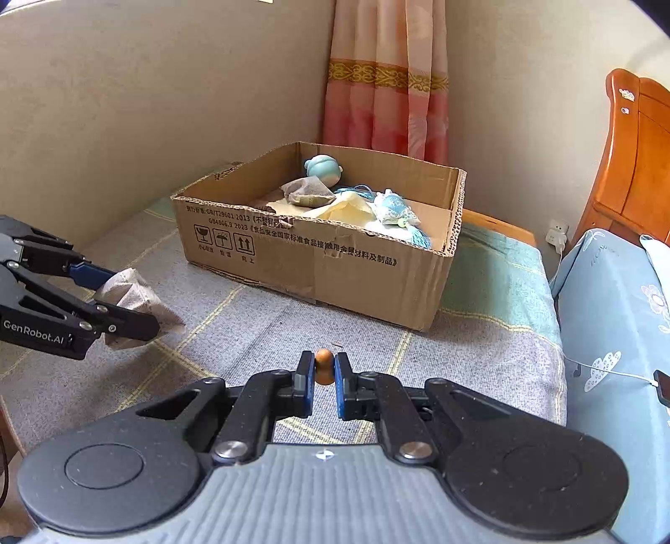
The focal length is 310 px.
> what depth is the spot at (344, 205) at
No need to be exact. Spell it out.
Thirty-three centimetres
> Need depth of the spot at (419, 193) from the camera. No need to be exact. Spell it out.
Forty-one centimetres
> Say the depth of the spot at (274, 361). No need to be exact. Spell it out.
Twenty-two centimetres
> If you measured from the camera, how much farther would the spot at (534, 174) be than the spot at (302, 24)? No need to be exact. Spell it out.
Thirty-seven centimetres
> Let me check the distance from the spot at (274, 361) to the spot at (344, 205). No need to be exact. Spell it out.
Nineteen centimetres
